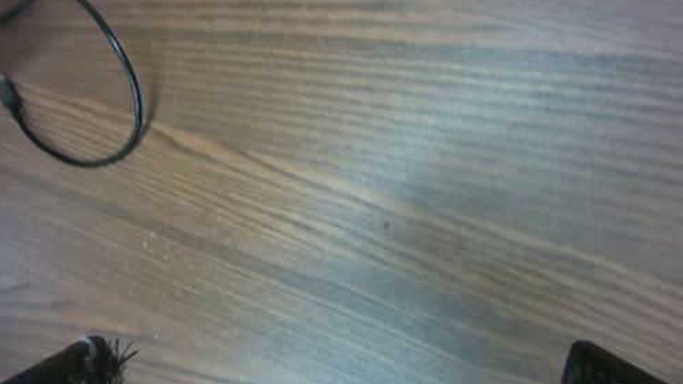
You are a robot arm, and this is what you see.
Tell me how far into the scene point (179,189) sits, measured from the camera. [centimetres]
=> 33.9 centimetres
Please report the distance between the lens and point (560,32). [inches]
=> 10.5 inches
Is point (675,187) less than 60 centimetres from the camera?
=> yes
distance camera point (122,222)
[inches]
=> 13.9 inches
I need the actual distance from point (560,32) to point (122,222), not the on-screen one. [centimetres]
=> 33.7 centimetres
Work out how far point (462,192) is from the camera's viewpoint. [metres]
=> 0.287 metres
